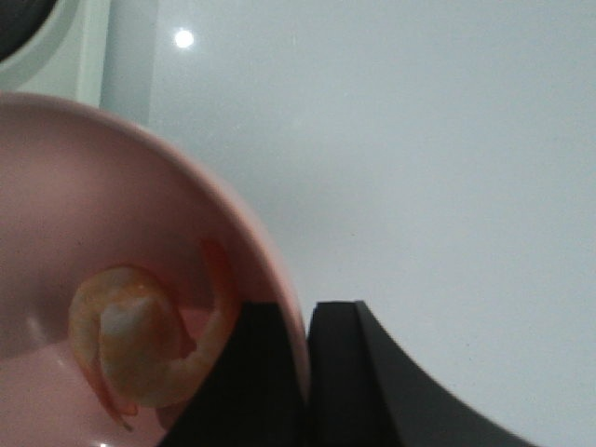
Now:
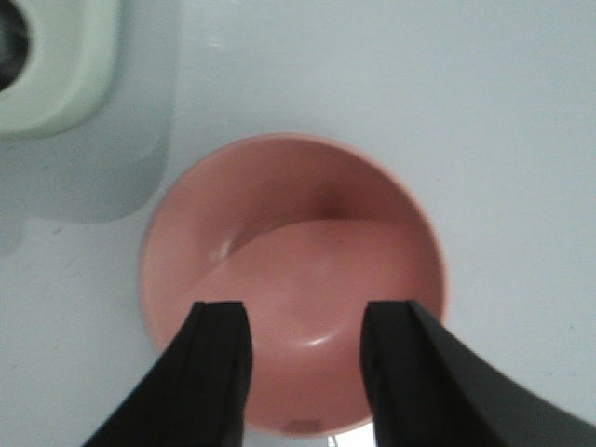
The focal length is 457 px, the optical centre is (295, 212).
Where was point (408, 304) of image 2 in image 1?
on the gripper
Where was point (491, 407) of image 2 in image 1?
on the gripper
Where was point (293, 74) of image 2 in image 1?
[233, 163]
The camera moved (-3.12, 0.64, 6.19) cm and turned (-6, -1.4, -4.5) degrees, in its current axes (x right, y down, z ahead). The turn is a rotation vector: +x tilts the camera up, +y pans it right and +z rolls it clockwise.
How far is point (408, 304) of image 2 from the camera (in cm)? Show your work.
Same point in image 1: it moves with the camera, so can't triangulate
Depth ≈ 10.7 cm
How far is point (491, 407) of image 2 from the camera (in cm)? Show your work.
Same point in image 1: it moves with the camera, so can't triangulate
Depth ≈ 6.9 cm
